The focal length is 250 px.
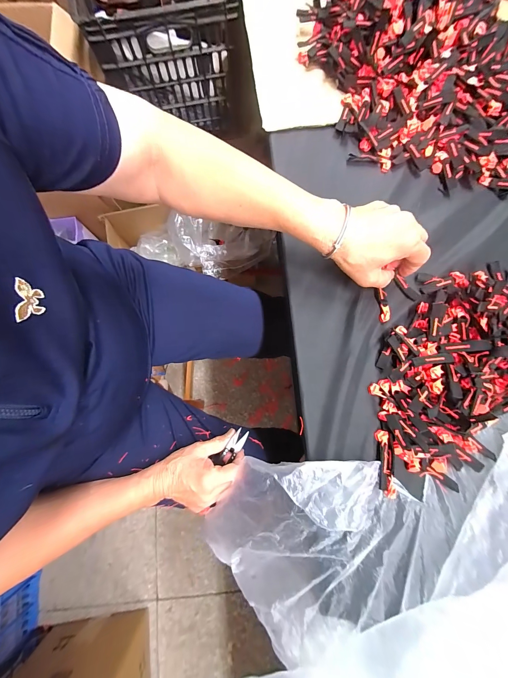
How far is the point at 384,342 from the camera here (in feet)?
1.070

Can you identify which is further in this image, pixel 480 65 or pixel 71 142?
pixel 480 65

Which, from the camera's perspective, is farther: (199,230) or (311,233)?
(199,230)

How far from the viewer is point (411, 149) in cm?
36.4

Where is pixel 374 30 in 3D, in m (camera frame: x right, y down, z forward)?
(0.166, -0.426, 0.350)

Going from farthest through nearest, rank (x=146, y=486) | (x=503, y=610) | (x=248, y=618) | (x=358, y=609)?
(x=248, y=618), (x=146, y=486), (x=358, y=609), (x=503, y=610)

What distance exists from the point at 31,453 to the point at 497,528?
448 millimetres

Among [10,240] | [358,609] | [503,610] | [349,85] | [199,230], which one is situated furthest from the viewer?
[199,230]

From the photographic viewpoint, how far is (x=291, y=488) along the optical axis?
26.5 cm

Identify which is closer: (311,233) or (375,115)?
(311,233)

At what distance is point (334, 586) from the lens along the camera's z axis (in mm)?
273

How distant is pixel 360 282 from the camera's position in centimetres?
30.7

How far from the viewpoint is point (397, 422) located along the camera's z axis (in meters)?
0.291

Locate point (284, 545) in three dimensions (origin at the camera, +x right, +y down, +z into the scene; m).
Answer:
(0.035, 0.240, 0.296)

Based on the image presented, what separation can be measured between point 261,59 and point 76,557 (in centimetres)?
154.4

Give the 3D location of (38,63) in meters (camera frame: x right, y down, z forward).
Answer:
(-0.137, -0.175, 0.162)

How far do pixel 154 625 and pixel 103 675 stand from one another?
7.31 inches

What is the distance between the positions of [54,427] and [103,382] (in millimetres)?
95

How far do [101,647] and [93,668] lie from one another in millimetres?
52

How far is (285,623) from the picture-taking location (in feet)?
0.870

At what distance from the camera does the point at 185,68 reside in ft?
1.896

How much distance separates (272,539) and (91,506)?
22.8 cm

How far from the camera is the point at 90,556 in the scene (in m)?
0.961
